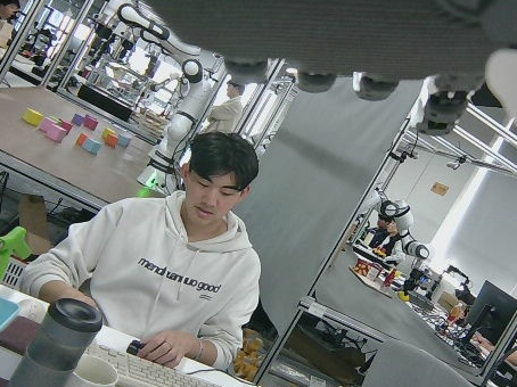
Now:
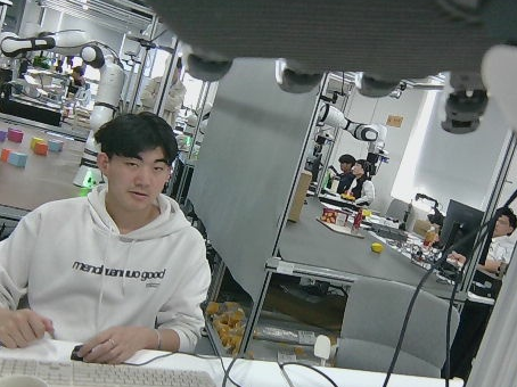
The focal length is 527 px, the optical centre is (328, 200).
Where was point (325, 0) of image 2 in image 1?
on the gripper
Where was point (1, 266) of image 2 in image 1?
[78, 247]
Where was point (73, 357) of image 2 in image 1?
[129, 350]
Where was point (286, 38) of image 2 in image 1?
on the gripper
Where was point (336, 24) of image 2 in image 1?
on the gripper
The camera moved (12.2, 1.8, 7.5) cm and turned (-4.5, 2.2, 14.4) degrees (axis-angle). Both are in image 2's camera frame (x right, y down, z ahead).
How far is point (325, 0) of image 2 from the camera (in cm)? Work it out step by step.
Same point in image 1: it moves with the camera, so can't triangulate
Estimated depth ≈ 9.6 cm
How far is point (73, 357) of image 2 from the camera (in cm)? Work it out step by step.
Same point in image 1: (129, 350)
Lens distortion: small
Without the rotation = (129, 350) rotated by (4.5, -2.2, -14.4) degrees = (149, 355)
Shift in x = 149 − 73 = 76 px
Pixels from centre = 149 − 328 = -179 px
Depth = (focal length × move right − pixels from centre × move ahead) / shift = (527 × 12.2 − (-179) × 7.5) / 76 = (6429.4 − (-1342.5)) / 76 = 7771.9 / 76 = 102.3 cm
